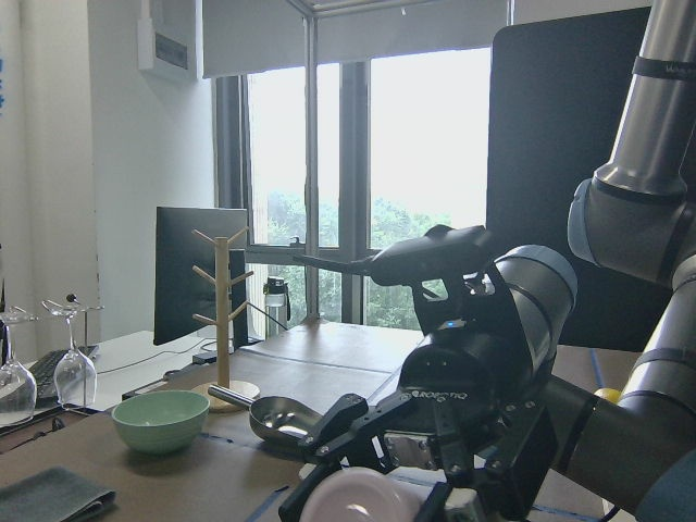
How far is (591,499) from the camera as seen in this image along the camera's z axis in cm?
60.9

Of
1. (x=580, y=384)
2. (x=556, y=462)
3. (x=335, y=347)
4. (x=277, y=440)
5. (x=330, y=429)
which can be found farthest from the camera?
(x=335, y=347)

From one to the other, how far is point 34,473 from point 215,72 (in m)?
2.823

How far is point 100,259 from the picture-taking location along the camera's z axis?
241.4cm

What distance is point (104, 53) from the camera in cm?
240.1

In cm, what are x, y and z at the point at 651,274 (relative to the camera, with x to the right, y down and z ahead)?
(37.5, 1.3, 62.3)

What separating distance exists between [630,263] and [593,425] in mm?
320

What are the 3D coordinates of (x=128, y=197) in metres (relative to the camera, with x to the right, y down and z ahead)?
(-1.116, -0.339, 2.571)

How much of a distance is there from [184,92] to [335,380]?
246.1 cm

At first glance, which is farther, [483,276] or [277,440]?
[277,440]

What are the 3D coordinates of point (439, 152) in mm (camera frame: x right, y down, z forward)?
(525, -640, 2909)

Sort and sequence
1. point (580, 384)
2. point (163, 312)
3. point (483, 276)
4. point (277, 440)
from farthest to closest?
1. point (163, 312)
2. point (580, 384)
3. point (277, 440)
4. point (483, 276)

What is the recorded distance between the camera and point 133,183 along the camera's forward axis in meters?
2.601

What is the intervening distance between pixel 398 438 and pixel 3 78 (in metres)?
2.771

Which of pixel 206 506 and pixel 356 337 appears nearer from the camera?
pixel 206 506

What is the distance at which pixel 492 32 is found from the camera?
251.1 cm

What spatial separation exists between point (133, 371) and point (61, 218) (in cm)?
140.9

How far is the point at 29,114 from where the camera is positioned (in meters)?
2.419

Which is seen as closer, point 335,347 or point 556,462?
point 556,462

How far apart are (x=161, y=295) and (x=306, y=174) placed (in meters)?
0.616

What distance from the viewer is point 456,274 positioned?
0.316 meters

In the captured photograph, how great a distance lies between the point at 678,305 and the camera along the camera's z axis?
50.2 cm

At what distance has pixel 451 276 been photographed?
0.321m
